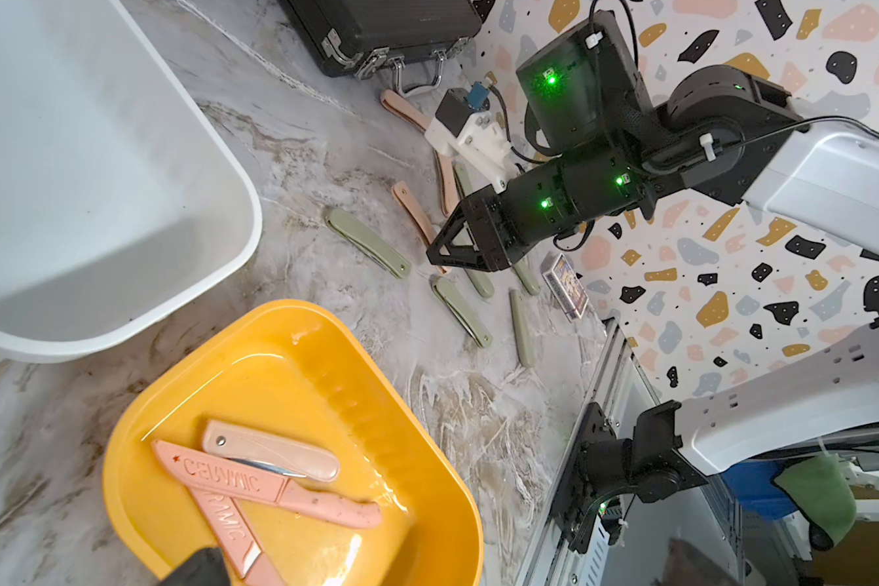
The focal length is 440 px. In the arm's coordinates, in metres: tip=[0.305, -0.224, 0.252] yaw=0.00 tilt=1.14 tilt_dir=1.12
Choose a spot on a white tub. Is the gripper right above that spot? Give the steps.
White tub: at (35, 175)
Spot straight below the gripper: (159, 567)
Gap right in the picture ≈ -0.118 m
Gap up in the picture ≈ 0.189 m
Picture right, in the arm's axes = (cos(yaw), sin(yaw)) = (cos(0.00), sin(0.00)) = (1.000, 0.000)
Picture up, in the arm's axes = (-sin(yaw), cos(yaw)) = (0.000, 1.000)
Move = gap right × picture right + gap up × picture up = -0.118 × (1.000, 0.000) + 0.189 × (0.000, 1.000) = (-0.118, 0.189) m
New position = tip + move = (0.305, -0.224) + (-0.118, 0.189) = (0.187, -0.035) m
Length of the move = √((-0.118)² + 0.189²) = 0.223 m
Lined up (within 0.02 m)? 0.223 ≥ 0.02, so no
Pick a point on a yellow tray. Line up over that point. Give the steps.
Yellow tray: at (283, 375)
Spot straight below the gripper: (159, 567)
Gap right in the picture ≈ 0.047 m
Gap up in the picture ≈ 0.116 m
Picture right, in the arm's axes = (cos(yaw), sin(yaw)) = (cos(0.00), sin(0.00)) = (1.000, 0.000)
Picture up, in the arm's axes = (-sin(yaw), cos(yaw)) = (0.000, 1.000)
Move = gap right × picture right + gap up × picture up = 0.047 × (1.000, 0.000) + 0.116 × (0.000, 1.000) = (0.047, 0.116) m
New position = tip + move = (0.305, -0.224) + (0.047, 0.116) = (0.352, -0.108) m
Length of the move = √(0.047² + 0.116²) = 0.125 m
Lined up before the move (within 0.02 m)? 0.125 ≥ 0.02, so no
